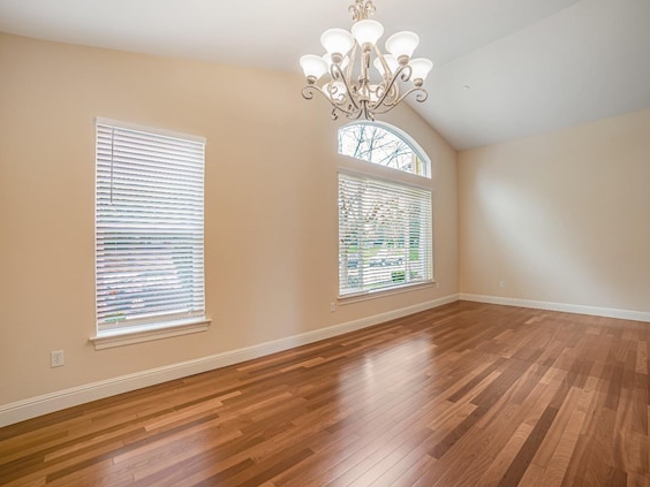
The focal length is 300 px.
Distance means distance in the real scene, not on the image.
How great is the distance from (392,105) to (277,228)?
5.55 ft

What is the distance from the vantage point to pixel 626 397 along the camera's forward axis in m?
2.14

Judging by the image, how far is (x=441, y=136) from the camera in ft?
18.7

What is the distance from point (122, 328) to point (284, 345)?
4.95 ft

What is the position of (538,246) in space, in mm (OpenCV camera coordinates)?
(3755, 60, 5079)

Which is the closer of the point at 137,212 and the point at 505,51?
the point at 137,212

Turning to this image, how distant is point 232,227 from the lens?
299 centimetres

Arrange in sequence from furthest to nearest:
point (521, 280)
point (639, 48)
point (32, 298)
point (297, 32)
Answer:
point (521, 280) > point (639, 48) > point (297, 32) > point (32, 298)

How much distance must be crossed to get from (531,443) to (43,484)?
2.61m

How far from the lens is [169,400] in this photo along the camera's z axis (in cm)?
236

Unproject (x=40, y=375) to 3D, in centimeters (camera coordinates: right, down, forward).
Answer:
(-199, 93, 222)

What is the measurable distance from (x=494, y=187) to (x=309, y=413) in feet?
17.7

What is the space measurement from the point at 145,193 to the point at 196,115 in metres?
0.86

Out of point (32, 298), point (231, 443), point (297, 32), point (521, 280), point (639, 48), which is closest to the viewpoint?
point (231, 443)

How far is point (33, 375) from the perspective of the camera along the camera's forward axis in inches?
86.4

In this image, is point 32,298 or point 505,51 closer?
point 32,298

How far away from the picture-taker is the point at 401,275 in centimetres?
481

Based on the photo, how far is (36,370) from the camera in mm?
2203

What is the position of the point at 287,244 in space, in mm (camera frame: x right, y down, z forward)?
(-408, 13, 3389)

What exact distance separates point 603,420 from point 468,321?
251 centimetres

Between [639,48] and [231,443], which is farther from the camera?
[639,48]

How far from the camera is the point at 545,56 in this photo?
3539 millimetres

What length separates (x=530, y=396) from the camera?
2209mm
